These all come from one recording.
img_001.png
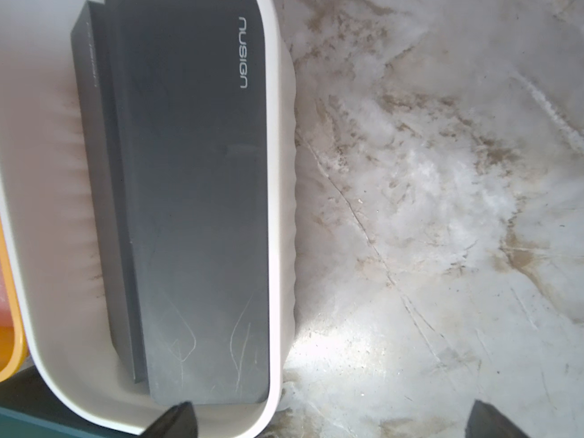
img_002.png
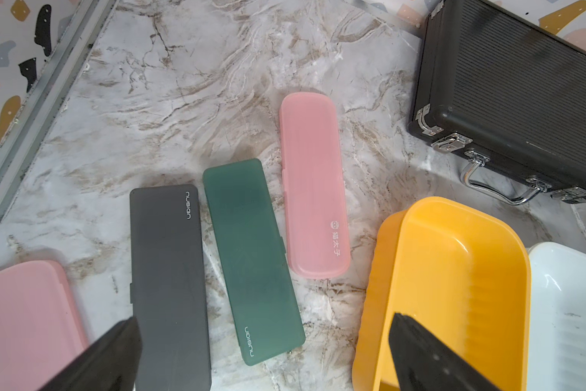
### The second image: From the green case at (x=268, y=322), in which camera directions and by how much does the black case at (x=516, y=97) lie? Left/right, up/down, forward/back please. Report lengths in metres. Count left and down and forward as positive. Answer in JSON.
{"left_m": -0.329, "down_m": -0.243, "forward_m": 0.071}

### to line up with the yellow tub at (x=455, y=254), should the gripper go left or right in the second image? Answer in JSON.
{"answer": "right"}

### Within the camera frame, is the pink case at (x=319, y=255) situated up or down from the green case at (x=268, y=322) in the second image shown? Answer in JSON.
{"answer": "up"}

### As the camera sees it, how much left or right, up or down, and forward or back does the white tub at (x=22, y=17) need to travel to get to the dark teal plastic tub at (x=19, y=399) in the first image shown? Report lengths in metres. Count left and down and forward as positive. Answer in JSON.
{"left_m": 0.056, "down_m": 0.211, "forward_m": 0.052}

